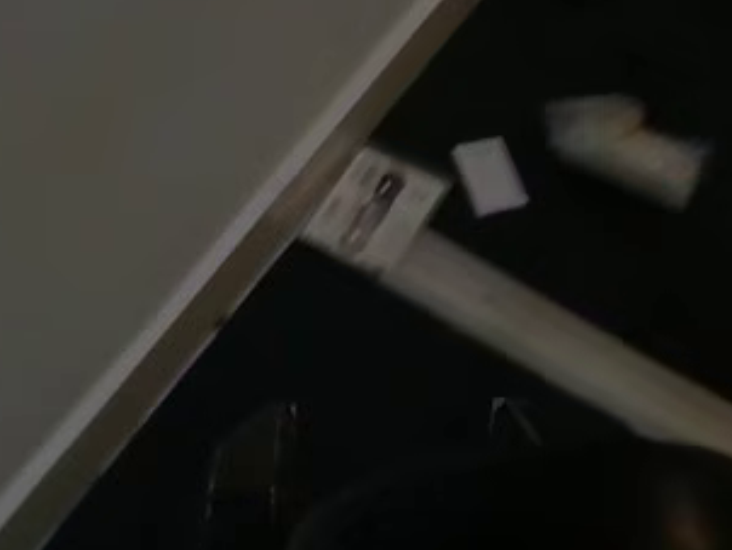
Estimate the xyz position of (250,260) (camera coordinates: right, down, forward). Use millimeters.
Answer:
(-97, -11, 831)

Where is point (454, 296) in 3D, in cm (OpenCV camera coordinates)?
(7.6, 2.0, 86.0)

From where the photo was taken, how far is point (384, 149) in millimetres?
933

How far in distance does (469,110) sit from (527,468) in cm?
89.8

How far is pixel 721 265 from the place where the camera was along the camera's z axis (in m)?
0.875

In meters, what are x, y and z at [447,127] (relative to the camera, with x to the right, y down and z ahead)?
(0.077, -0.140, 0.950)

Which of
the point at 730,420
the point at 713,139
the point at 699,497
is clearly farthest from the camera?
the point at 713,139

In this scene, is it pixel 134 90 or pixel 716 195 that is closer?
pixel 134 90

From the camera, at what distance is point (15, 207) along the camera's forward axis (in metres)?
0.513

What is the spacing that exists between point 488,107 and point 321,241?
0.221 m

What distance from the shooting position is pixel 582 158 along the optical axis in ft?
2.905

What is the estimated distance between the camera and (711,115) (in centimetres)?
95.8

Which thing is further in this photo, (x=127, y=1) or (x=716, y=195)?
(x=716, y=195)

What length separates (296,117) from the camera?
2.607ft

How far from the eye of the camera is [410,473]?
8.7 cm

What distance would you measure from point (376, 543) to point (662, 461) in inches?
0.95

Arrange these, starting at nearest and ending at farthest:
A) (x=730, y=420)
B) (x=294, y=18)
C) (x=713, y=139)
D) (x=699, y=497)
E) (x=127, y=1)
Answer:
(x=699, y=497) → (x=127, y=1) → (x=294, y=18) → (x=730, y=420) → (x=713, y=139)

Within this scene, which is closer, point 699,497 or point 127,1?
point 699,497

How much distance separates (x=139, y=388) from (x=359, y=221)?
250 millimetres

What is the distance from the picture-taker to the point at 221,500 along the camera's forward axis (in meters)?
0.104

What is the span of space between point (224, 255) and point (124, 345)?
0.359 feet

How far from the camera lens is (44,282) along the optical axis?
1.913 ft

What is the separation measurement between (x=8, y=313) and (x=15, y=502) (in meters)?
0.195
